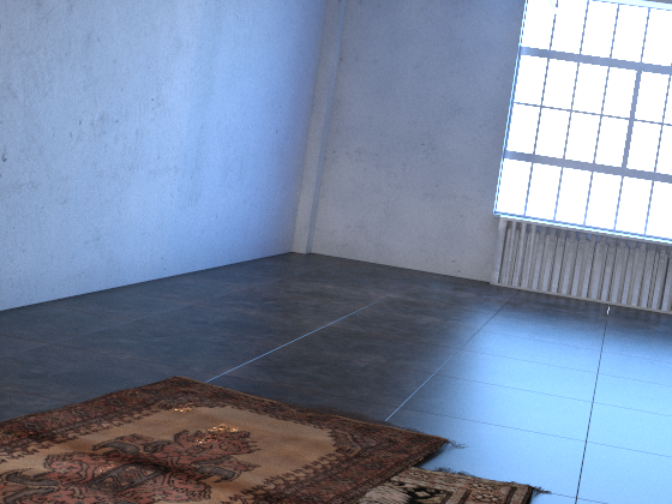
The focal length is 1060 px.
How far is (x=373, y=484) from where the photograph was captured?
4701mm

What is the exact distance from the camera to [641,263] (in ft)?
41.2

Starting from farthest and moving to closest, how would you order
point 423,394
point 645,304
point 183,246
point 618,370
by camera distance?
point 645,304 → point 183,246 → point 618,370 → point 423,394

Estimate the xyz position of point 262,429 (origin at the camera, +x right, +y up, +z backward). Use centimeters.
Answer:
(-35, -87, -538)

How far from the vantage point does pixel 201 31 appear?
32.7ft

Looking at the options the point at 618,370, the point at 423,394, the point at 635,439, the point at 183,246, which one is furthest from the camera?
the point at 183,246

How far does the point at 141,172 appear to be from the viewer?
9.31 metres

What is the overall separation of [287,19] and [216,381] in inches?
262

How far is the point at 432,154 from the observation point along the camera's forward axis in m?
13.4

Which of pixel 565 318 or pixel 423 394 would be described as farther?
pixel 565 318

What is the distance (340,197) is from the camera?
13.8 m

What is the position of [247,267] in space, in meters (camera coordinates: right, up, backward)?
(-0.93, -0.16, -11.65)

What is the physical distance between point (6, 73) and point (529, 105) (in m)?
7.46

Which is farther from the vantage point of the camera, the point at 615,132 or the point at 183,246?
the point at 615,132

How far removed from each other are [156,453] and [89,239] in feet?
13.6

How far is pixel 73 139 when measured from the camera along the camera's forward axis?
818 cm

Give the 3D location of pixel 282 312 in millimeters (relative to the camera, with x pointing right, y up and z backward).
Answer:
(-434, -504, -9038)

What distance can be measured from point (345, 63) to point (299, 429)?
8835mm

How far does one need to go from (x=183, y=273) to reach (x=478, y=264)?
428 cm

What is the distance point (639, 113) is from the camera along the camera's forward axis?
41.9 feet

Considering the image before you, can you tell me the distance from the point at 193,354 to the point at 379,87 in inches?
284

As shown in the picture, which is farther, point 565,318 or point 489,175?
point 489,175

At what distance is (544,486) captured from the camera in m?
5.04
